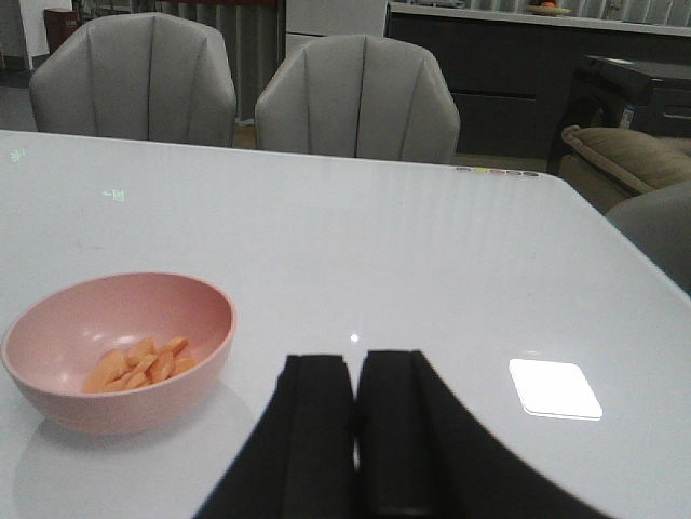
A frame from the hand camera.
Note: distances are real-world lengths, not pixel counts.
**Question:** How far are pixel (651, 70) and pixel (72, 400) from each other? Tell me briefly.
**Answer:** Around 1980 millimeters.

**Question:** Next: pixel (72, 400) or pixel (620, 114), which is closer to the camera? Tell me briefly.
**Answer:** Should be pixel (72, 400).

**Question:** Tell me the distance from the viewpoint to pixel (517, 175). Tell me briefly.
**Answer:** Somewhere near 908 millimeters.

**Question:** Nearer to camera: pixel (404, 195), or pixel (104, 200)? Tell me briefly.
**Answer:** Going with pixel (104, 200).

